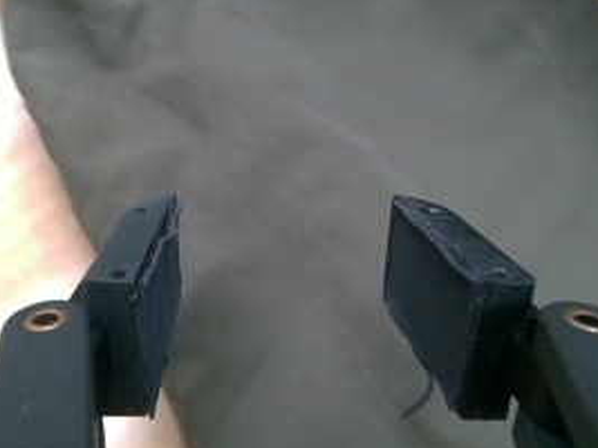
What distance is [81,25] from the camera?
18.3cm

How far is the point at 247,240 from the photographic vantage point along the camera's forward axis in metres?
0.155

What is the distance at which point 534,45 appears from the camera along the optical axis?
24.1 cm

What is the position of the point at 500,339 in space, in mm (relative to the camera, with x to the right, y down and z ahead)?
(29, 17, 76)

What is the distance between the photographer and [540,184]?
20.0 cm

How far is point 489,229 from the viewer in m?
0.184

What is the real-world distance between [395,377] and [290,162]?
79 mm

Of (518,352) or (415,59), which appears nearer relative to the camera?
(518,352)

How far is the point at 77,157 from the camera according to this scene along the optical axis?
6.15 inches

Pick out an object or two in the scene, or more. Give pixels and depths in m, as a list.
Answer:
- shorts (393, 108): 0.204 m

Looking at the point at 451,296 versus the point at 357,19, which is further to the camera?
the point at 357,19

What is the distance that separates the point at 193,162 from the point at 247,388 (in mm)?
80

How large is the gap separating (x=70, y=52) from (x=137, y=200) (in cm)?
7.2

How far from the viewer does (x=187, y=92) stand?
0.581 ft

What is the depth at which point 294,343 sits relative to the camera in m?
0.134

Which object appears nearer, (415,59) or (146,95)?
(146,95)

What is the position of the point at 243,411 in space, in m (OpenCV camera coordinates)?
(-0.014, 0.046, 0.120)

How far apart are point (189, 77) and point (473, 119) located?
119mm
